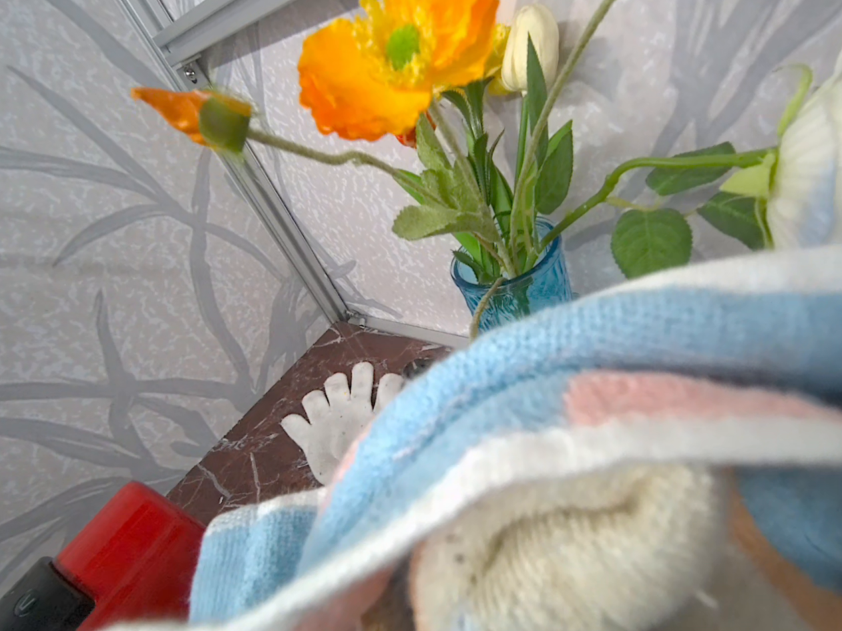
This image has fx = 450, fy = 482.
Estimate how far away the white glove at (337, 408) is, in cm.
54.3
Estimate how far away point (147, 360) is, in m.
0.592
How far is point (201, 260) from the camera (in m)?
0.619
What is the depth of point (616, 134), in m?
0.334
